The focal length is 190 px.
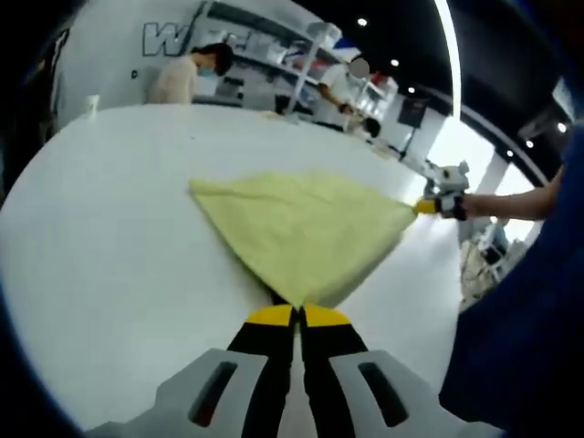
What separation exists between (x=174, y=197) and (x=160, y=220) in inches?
1.79

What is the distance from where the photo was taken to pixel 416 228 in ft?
1.370

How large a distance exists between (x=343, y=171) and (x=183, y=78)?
3.091 ft

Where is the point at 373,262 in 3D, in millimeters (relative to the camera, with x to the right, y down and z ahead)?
(104, 58, 244)

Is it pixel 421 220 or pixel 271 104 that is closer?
pixel 421 220

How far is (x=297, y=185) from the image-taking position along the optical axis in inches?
12.30

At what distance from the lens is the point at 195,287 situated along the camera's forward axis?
135 millimetres

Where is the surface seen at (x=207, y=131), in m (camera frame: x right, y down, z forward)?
(-0.240, -0.235, 0.445)

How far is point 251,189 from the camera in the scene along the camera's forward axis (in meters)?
0.258

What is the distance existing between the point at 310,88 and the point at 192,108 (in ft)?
9.715

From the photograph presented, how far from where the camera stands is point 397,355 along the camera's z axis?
137mm

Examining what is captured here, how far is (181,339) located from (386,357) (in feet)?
0.412

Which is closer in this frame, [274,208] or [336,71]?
[274,208]

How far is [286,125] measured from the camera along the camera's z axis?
88.8 centimetres

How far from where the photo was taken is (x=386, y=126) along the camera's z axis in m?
4.488

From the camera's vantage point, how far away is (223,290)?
0.470 ft

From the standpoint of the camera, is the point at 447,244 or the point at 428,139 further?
the point at 428,139

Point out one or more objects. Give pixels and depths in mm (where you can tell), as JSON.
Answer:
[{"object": "yellow garment", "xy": [297, 233], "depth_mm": 220}, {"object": "big white bench", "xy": [100, 237]}]
